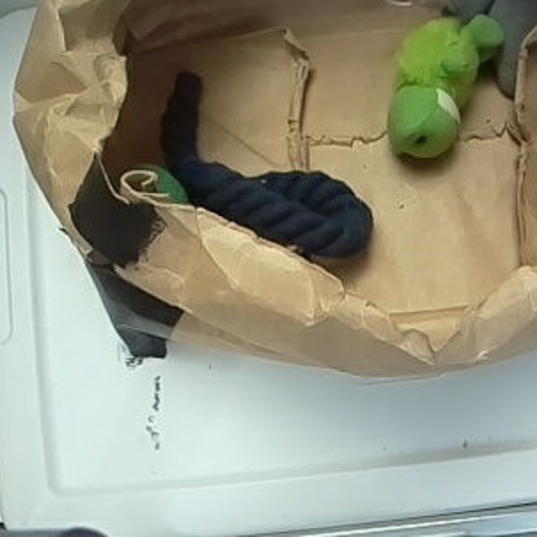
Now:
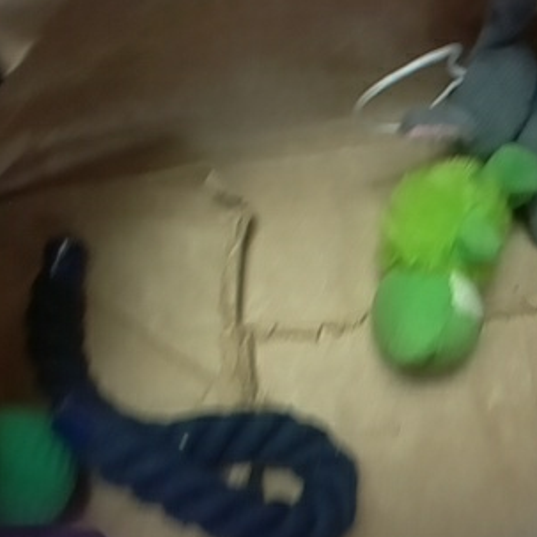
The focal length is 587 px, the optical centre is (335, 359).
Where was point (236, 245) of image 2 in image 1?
[300, 82]
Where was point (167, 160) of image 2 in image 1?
[257, 31]
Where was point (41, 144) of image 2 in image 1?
[178, 14]
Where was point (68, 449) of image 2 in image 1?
[187, 189]
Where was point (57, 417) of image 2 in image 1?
[178, 170]
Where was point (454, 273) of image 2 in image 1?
[440, 89]
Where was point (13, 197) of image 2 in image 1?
[155, 51]
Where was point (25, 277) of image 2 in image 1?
[160, 100]
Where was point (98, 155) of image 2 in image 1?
[213, 25]
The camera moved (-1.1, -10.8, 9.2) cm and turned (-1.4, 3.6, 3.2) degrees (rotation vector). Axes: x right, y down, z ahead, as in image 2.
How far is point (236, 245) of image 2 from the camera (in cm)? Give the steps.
Same point in image 1: (300, 82)
Lens distortion: small
Without the rotation = (300, 82) rotated by (1.4, -3.6, -3.2) degrees = (246, 66)
Disparity in y = 66 - 245 = -179 px
Pixels from centre = 66 - 359 = -293 px
Depth = (focal length × move down - pixels from centre × move ahead) / disparity = (587 × (-10.8) - (-293) × 9.2) / (-179) = (-6339.6 - (-2695.6)) / (-179) = -3644 / (-179) = 20.4 cm
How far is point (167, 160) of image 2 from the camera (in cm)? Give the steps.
Same point in image 1: (257, 31)
Lens distortion: too large to triangulate
Depth ≈ 20.2 cm
